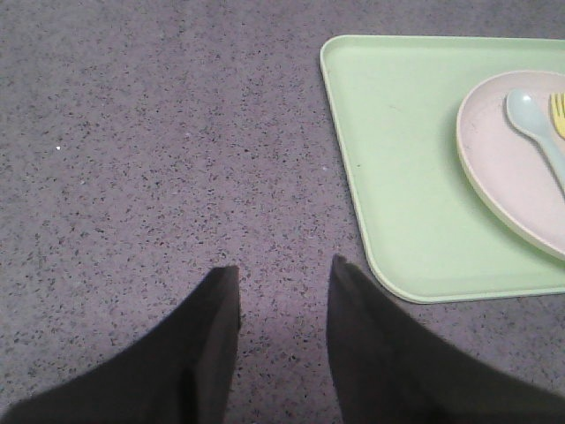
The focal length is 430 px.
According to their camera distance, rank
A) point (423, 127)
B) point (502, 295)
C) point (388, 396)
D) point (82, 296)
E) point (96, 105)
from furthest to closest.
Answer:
point (423, 127) > point (96, 105) > point (502, 295) > point (82, 296) > point (388, 396)

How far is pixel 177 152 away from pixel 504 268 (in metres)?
0.252

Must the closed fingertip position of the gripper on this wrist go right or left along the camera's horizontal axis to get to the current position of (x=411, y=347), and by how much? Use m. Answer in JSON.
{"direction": "right", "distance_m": 0.022}

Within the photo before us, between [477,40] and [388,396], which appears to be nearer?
[388,396]

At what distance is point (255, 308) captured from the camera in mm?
273

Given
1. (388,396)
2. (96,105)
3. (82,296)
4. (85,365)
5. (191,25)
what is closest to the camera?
(388,396)

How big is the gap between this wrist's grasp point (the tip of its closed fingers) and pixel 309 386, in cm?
15.7

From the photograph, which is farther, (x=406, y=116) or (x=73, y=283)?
(x=406, y=116)

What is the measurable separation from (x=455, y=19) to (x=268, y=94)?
0.805ft

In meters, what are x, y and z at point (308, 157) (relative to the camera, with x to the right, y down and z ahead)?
(0.020, -0.029, 0.347)

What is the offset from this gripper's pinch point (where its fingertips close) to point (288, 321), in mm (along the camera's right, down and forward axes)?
(3, 46, 155)

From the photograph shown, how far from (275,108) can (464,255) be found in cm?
18.9

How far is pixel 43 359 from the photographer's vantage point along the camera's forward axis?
9.62 inches

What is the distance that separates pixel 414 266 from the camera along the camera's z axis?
0.988 ft

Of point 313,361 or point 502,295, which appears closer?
point 313,361

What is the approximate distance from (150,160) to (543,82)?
1.158 feet

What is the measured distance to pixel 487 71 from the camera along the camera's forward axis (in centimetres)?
42.9

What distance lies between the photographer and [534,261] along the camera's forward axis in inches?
12.33

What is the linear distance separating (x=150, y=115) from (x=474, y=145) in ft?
0.881

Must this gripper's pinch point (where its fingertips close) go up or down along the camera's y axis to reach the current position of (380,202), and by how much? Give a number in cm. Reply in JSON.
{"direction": "up", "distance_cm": 2.7}

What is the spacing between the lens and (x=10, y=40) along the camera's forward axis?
0.380 metres

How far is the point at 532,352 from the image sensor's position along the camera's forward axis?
0.279 meters

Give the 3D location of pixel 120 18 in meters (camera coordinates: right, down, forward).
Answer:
(-0.153, -0.166, 0.414)

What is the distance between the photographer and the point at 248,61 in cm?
40.2

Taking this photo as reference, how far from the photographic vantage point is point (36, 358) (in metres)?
0.244

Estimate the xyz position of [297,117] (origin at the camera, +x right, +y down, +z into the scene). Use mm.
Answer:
(12, -66, 370)

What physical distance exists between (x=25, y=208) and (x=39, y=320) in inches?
3.18
